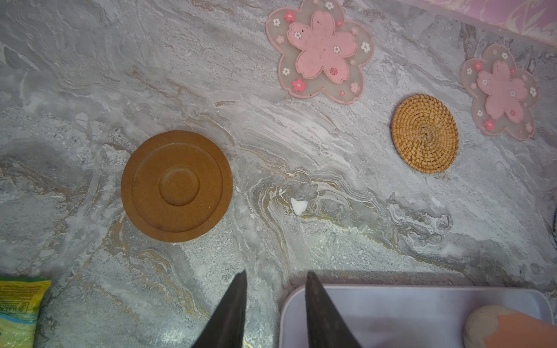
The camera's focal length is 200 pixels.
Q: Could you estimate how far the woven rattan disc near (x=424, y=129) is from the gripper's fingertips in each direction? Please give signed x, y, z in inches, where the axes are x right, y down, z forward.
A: 8.3, -4.1, 7.2
